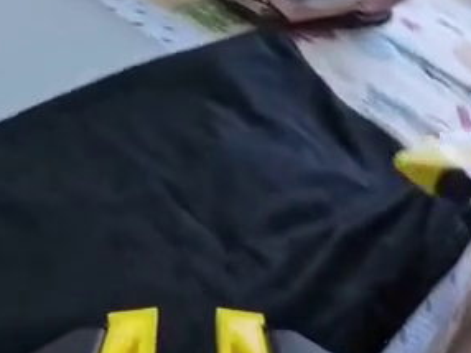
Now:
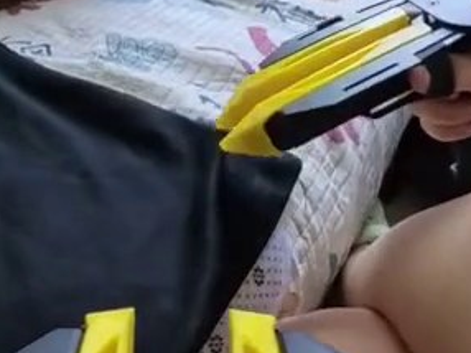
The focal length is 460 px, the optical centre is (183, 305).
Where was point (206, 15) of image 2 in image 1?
[430, 87]
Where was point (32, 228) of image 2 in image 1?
[353, 208]
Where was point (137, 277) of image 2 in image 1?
[411, 254]
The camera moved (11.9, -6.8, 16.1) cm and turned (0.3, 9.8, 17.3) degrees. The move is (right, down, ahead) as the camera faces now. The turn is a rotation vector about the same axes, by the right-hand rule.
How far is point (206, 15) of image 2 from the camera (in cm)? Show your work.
Match in image 1: (430, 87)
Lens distortion: too large to triangulate
Depth: about 43.0 cm
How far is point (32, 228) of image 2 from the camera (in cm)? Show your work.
Match in image 1: (353, 208)
Lens distortion: too large to triangulate
Depth: about 21.0 cm
